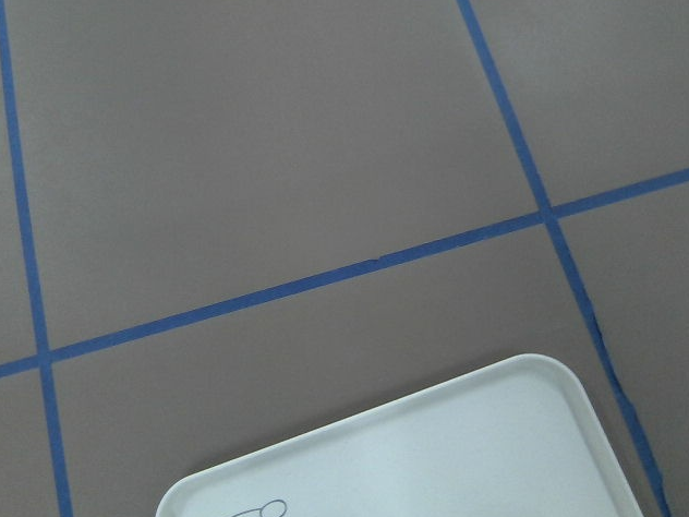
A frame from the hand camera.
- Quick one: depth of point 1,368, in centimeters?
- Approx. 39.0 cm.
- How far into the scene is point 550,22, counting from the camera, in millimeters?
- Approx. 417 mm.
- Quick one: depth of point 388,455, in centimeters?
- Approx. 35.1 cm.
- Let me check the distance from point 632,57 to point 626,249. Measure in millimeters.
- Approx. 159 mm.
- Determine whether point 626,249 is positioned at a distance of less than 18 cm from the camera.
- No.
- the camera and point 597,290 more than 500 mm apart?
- No.
